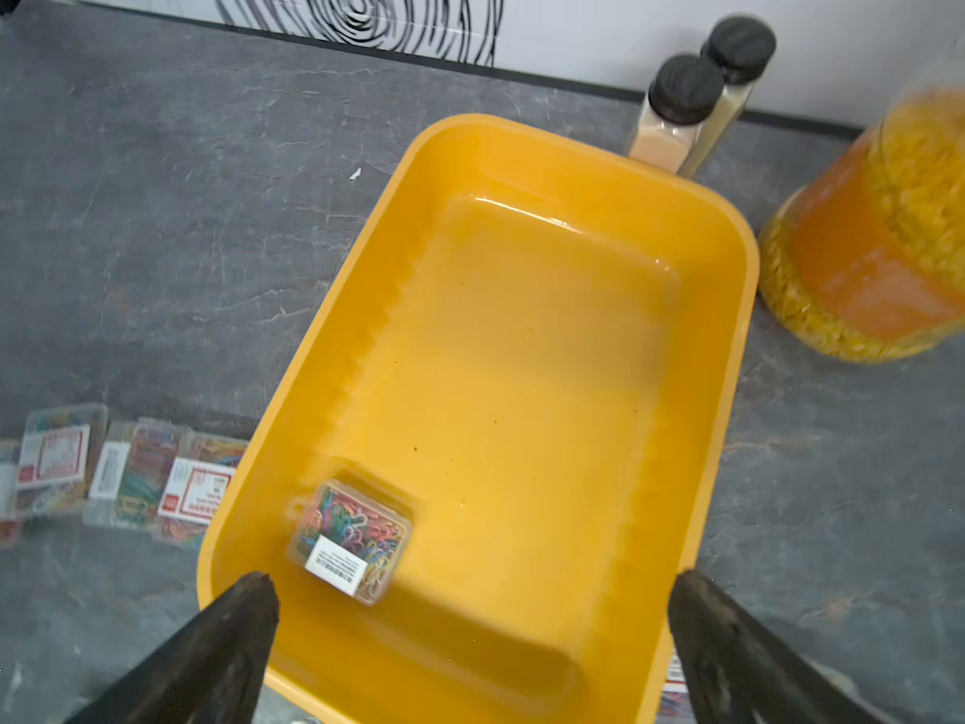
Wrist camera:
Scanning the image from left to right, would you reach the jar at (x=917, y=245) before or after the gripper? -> after
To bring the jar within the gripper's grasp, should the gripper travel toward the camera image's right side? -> yes
